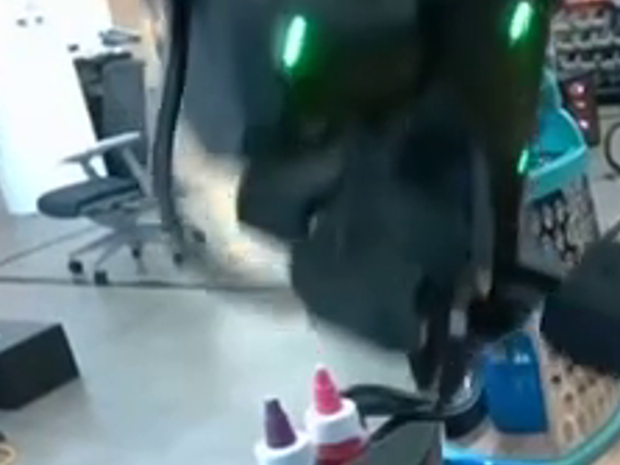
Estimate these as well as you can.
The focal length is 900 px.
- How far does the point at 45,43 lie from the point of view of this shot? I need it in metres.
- 5.79 m
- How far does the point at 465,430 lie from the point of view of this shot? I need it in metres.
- 0.61 m
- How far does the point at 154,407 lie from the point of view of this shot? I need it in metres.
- 3.13 m
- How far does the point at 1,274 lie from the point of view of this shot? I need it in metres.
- 5.04 m
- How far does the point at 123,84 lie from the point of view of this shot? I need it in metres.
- 5.40 m
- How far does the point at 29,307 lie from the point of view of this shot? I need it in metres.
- 4.51 m
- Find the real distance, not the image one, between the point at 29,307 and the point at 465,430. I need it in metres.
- 4.12 m
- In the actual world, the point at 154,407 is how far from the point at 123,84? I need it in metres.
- 2.69 m
